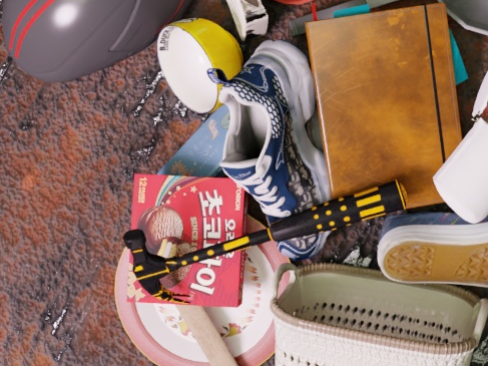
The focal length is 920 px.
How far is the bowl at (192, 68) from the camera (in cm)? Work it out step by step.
Edges: (199, 17), (199, 113)
Actual size parallel to the image plane ≈ 11.7 cm
Size in pixels = 113 − 17 = 96 px
Depth = focal length × actual size / size in pixels = 920 × 11.7 / 96 = 112.1 cm
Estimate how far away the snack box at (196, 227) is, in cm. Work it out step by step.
Edges: (191, 176), (191, 305)
Actual size parallel to the image plane ≈ 15.5 cm
Size in pixels = 305 − 176 = 129 px
Depth = focal length × actual size / size in pixels = 920 × 15.5 / 129 = 110.5 cm
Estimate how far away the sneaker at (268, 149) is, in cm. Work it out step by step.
Edges: (262, 42), (294, 260)
Actual size parallel to the image plane ≈ 25.6 cm
Size in pixels = √((294 − 262)² + (260 − 42)²) = 220 px
Depth = focal length × actual size / size in pixels = 920 × 25.6 / 220 = 107.1 cm
